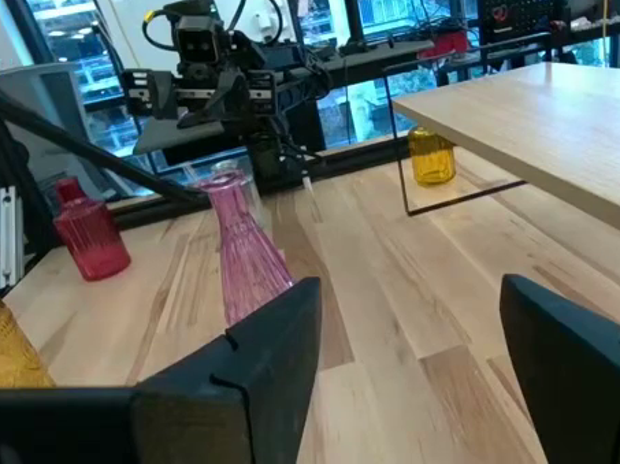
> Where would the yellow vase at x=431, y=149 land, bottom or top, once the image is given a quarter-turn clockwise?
bottom
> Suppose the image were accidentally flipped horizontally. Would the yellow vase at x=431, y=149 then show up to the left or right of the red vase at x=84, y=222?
left
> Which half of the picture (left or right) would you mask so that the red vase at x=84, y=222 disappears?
left
